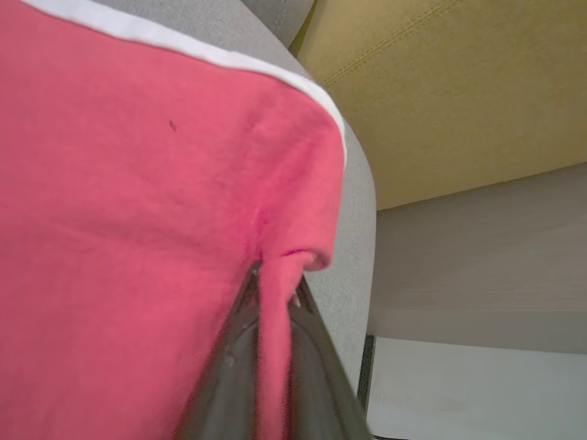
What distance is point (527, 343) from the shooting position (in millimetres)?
526

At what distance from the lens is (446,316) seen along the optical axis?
0.49 m

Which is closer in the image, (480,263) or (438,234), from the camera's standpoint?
(480,263)

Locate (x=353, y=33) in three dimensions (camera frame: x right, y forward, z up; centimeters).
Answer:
(7.0, 37.6, 21.9)

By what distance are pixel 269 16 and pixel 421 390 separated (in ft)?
2.49

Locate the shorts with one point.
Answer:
(62, 214)

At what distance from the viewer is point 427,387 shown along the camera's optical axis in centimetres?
66.1

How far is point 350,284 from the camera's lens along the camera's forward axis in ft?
0.84

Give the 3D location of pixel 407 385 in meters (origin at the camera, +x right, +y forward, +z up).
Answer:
(0.265, 0.689, -0.386)

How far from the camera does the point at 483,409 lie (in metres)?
0.57

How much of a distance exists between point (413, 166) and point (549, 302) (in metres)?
0.24

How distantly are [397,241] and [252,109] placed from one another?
463 mm

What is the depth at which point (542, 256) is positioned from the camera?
16.39 inches

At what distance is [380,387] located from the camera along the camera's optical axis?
725 millimetres

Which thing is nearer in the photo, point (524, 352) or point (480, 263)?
point (480, 263)

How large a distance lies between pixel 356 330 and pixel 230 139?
0.18m

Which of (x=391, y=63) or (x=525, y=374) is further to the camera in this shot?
(x=525, y=374)

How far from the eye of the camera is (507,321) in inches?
17.67
